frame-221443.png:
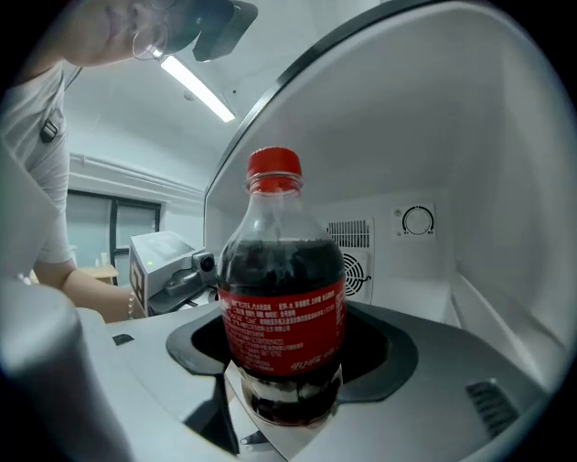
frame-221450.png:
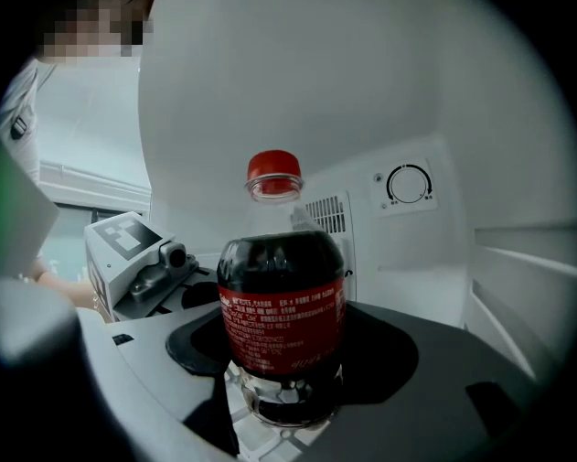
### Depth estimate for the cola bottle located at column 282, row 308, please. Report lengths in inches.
2.2 inches

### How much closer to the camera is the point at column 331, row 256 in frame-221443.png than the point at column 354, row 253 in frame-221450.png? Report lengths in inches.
3.0 inches

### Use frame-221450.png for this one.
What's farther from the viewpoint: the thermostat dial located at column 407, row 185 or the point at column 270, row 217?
The thermostat dial located at column 407, row 185

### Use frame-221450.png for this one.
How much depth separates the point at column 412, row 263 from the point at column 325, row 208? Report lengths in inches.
3.0 inches

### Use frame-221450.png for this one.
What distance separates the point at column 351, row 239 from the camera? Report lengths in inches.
6.1 inches

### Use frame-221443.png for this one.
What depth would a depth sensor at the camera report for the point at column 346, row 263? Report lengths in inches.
9.2 inches

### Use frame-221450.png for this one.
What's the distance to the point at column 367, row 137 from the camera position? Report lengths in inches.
4.5 inches

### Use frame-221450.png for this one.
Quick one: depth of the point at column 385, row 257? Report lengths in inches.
5.0 inches

